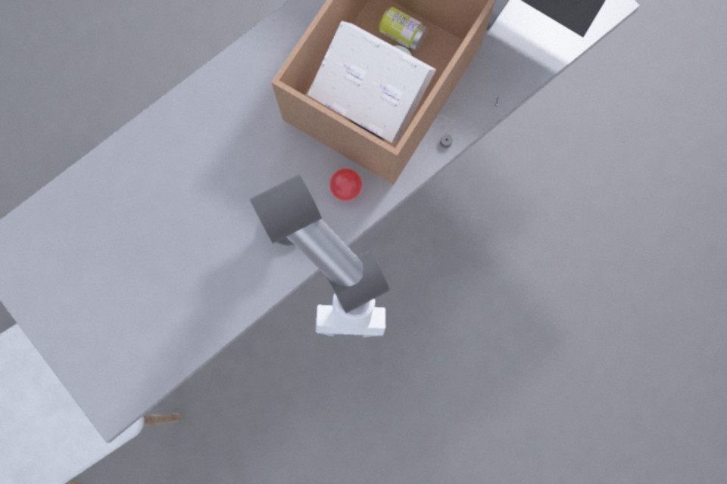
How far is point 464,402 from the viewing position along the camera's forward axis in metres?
2.51

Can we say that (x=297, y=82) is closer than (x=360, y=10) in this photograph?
Yes

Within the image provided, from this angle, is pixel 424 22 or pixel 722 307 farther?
pixel 722 307

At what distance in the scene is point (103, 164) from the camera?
69.63 inches

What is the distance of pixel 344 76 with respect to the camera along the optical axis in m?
1.60

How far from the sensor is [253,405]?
8.252ft

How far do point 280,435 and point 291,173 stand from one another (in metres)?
1.08

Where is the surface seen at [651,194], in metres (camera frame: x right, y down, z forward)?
(0.990, -0.163, 2.648)

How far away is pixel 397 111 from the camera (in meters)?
1.58

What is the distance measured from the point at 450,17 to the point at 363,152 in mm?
391

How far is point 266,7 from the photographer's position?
279.6 cm

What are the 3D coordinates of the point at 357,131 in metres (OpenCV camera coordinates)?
(-0.013, -0.223, 1.550)

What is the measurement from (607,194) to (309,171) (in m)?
1.31

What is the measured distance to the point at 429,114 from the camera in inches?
65.00

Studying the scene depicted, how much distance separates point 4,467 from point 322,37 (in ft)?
4.59

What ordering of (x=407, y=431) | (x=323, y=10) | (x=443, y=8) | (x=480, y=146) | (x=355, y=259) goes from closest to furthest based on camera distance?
(x=355, y=259)
(x=323, y=10)
(x=443, y=8)
(x=407, y=431)
(x=480, y=146)

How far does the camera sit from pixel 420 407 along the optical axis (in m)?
2.51
